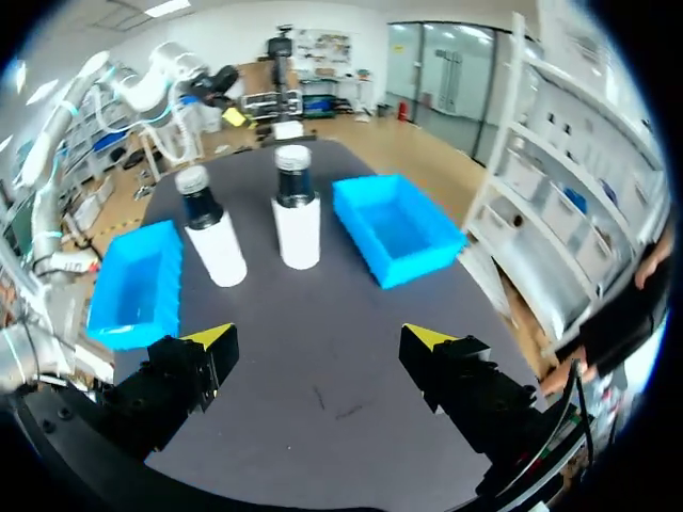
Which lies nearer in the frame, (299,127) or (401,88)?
(299,127)

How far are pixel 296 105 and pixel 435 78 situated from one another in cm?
243.9

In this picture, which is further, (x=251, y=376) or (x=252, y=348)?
(x=252, y=348)

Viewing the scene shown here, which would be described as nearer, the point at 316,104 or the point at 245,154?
the point at 245,154

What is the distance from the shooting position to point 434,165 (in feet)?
7.956

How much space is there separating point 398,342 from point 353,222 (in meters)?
0.222

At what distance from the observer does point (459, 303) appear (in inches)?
13.31

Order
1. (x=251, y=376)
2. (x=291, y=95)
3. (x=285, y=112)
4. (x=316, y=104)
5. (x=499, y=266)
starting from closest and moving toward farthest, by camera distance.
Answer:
(x=251, y=376)
(x=499, y=266)
(x=285, y=112)
(x=291, y=95)
(x=316, y=104)

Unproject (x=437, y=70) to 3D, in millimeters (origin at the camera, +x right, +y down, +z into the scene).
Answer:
(1816, -3004, 2561)

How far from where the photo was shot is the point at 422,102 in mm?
3236

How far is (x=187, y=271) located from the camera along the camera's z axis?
359mm

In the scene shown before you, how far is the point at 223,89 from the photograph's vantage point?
370mm

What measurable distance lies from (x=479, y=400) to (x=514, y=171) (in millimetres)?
1540

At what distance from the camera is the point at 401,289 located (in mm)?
359

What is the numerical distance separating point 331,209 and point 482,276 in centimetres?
126.8

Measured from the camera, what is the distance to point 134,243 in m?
0.332

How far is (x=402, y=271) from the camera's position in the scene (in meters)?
0.335

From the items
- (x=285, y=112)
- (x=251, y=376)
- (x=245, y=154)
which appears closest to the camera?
(x=251, y=376)

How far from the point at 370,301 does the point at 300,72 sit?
174.67 inches

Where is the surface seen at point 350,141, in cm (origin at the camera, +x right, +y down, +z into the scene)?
(28.5, -142.3, 272.0)

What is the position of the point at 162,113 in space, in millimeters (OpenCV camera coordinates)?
(-434, -356, 387)

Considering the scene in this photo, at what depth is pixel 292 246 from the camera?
1.125 ft

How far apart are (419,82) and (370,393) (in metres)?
4.548
